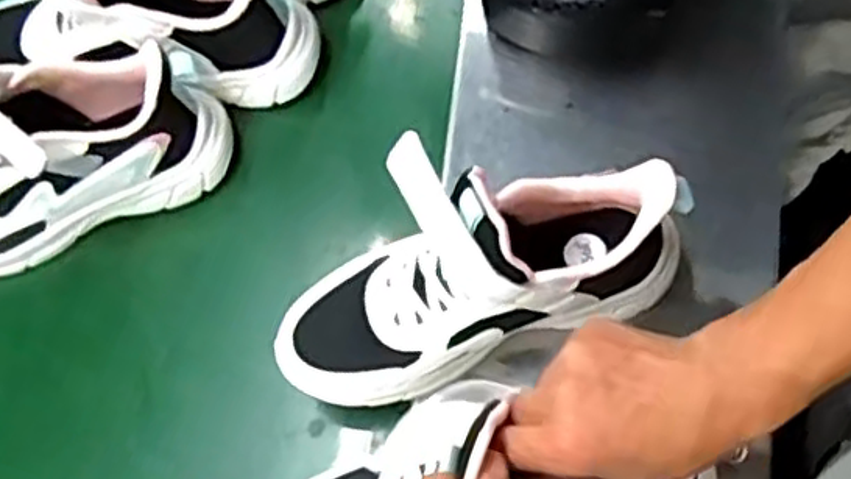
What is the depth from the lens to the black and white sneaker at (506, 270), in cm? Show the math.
Opposite edges: (301, 294), (666, 294)
True size across the line of sight ≈ 21.3 cm
Size in pixels = 666 - 301 = 365 px
Focal length ≈ 920 px
Depth = focal length * true size / size in pixels = 920 * 21.3 / 365 = 53.7 cm
